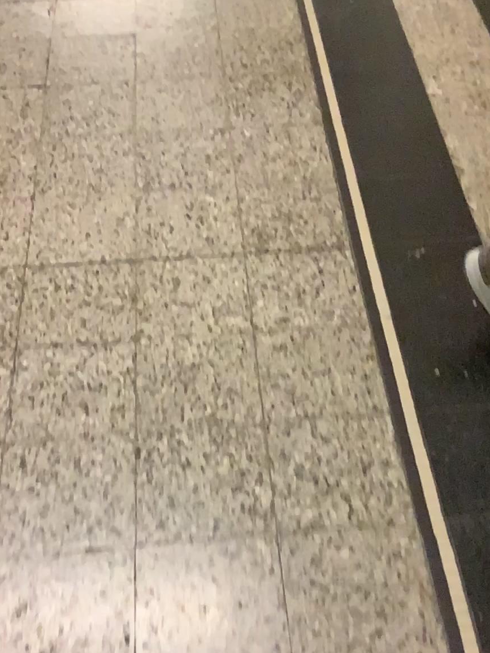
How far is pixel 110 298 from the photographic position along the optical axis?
5.26 feet

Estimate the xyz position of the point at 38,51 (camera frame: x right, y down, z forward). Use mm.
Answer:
(-495, -657, 2209)

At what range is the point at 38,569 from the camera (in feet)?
4.02

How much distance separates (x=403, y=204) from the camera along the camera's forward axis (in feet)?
5.84

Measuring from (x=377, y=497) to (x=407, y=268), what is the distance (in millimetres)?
505

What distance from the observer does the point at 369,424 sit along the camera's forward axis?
4.58ft

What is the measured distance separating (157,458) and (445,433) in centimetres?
45

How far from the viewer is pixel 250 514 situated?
1.28 metres

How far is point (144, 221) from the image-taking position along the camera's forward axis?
5.74ft

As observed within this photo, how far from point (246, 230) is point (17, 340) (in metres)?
0.48

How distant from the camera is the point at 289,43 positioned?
2.23 metres

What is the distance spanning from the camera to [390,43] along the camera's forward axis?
2213mm

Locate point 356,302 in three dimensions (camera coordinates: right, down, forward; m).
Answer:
(0.20, -0.04, 1.59)

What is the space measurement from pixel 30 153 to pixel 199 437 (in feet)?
2.76

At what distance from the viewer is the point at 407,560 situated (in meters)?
1.23

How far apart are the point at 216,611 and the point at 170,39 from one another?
1524 mm

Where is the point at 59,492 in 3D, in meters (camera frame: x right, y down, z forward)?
(-0.27, 0.24, 1.31)
